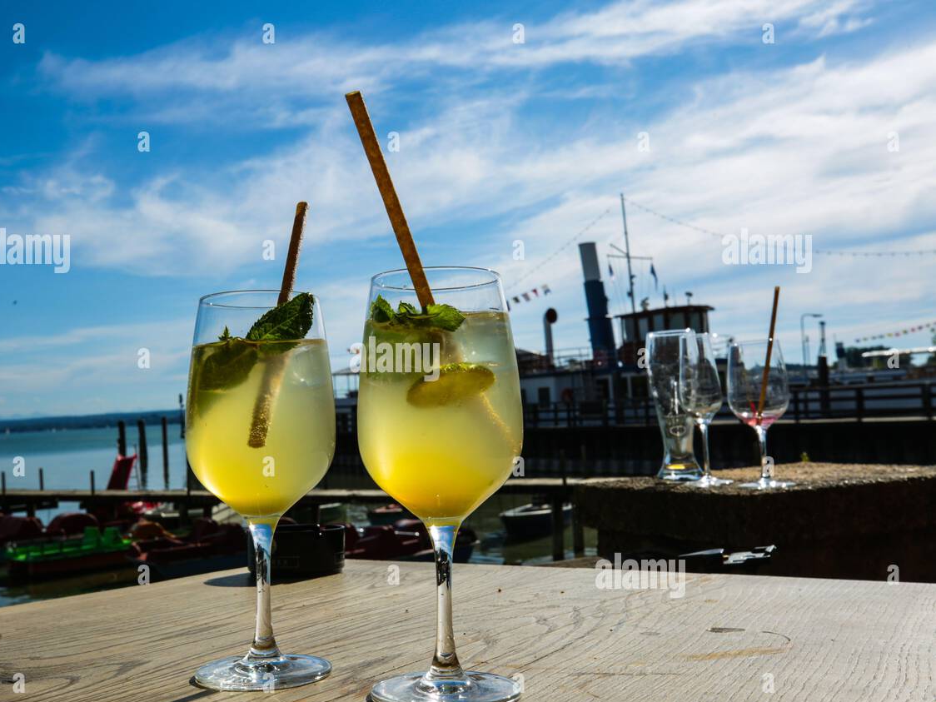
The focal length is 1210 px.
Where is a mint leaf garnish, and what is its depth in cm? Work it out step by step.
Position in the image: (249, 349)
Endpoints: (199, 379), (314, 303)
Size in pixels = √((314 - 199)² + (379 - 303)²) = 138 px
Physical size ≈ 7.7 cm
Depth = focal length × physical size / size in pixels = 1210 × 7.7 / 138 = 67.5 cm
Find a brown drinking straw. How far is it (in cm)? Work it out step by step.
Position in the image: (401, 221)
Endpoints: (346, 94), (512, 445)
Size in pixels = √((512 - 346)² + (445 - 94)²) = 388 px
Physical size ≈ 20.1 cm
Depth = focal length × physical size / size in pixels = 1210 × 20.1 / 388 = 62.7 cm
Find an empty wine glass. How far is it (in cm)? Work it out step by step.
Position in the image: (701, 393)
Endpoints: (694, 332), (709, 485)
Size in pixels = √((709 - 694)² + (485 - 332)²) = 154 px
Physical size ≈ 18.7 cm
Depth = focal length × physical size / size in pixels = 1210 × 18.7 / 154 = 146.9 cm
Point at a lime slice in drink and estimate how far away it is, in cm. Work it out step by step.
Position in the image: (451, 385)
Endpoints: (405, 399), (492, 373)
Size in pixels = √((492 - 405)² + (399 - 373)²) = 91 px
Physical size ≈ 4.6 cm
Depth = focal length × physical size / size in pixels = 1210 × 4.6 / 91 = 61.2 cm
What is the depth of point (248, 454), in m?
0.669
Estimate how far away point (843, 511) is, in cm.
124.2
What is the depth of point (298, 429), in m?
0.678
